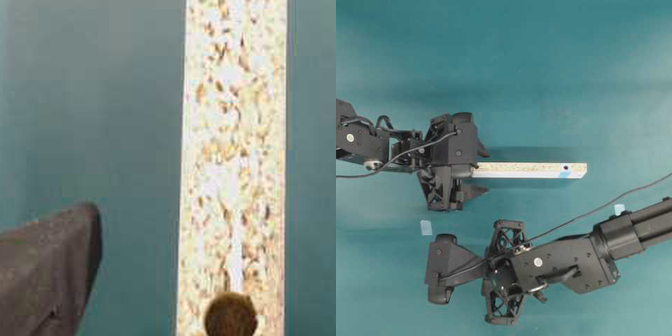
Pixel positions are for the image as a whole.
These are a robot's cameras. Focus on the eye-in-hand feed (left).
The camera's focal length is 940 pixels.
- pixel [314, 86] or the wooden board at [235, 139] in front: The wooden board at [235, 139].
- pixel [317, 193] or pixel [193, 49] in front: Pixel [193, 49].
- pixel [329, 24] observed depth: 7.6 inches.
- pixel [159, 184] z distance from camera: 7.4 inches.
- range to pixel [317, 317]: 7.2 inches.
- the wooden board at [235, 139] distance from pixel [317, 193]: 2.1 inches.
- 3D distance between pixel [314, 86] and pixel [193, 49]: 2.2 inches.
